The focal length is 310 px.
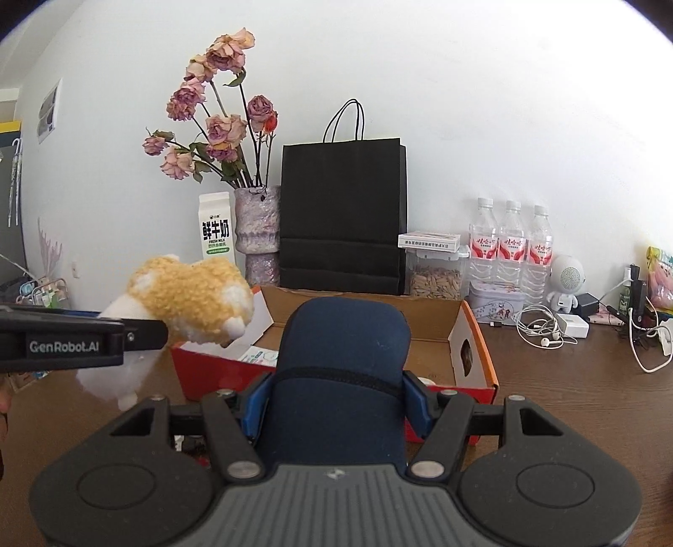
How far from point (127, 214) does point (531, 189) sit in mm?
1254

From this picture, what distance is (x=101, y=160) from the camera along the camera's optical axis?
91.6 centimetres

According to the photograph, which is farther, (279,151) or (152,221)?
(152,221)

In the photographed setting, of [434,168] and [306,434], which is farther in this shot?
[434,168]

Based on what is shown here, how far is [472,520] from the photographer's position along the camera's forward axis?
4.0 cm

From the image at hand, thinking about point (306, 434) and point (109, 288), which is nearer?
point (306, 434)

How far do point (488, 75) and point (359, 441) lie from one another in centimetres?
73.7

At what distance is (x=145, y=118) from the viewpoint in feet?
2.580

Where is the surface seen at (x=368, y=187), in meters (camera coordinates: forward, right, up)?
(0.552, 0.058, 0.215)

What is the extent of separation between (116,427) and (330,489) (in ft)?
0.194

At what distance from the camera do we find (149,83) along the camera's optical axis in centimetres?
73.9

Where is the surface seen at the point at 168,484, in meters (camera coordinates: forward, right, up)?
(0.046, -0.032, -0.034)

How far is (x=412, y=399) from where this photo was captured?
0.111 metres

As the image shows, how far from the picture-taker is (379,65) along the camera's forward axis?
550 millimetres

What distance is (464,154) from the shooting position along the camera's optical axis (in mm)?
565

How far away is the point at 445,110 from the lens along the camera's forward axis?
0.546 meters

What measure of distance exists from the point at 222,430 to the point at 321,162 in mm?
593
